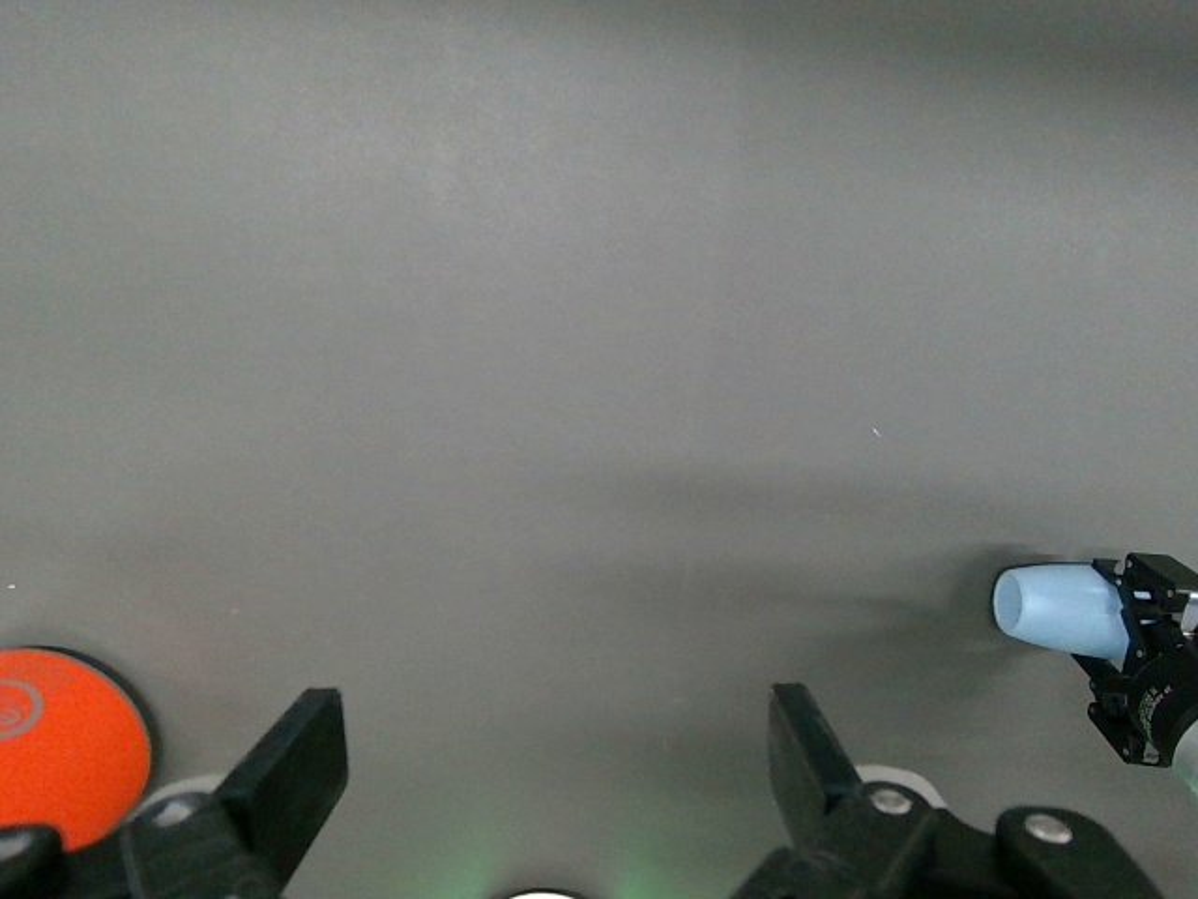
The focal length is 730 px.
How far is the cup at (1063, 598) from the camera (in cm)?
56.4
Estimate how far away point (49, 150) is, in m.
0.528
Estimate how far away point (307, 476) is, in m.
0.585
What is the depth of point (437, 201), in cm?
53.7
